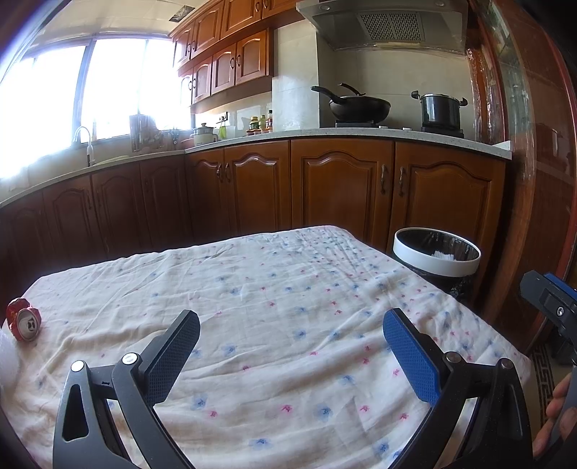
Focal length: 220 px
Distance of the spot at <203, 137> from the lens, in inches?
It's 60.7 in away.

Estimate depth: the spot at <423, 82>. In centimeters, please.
About 90.7 cm.

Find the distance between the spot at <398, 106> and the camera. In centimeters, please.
106.6 cm or so.

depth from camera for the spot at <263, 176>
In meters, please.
About 1.094 m from the camera.

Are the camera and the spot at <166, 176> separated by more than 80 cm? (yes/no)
yes

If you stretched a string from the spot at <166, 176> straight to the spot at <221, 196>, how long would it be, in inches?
I'd say 18.1 in.

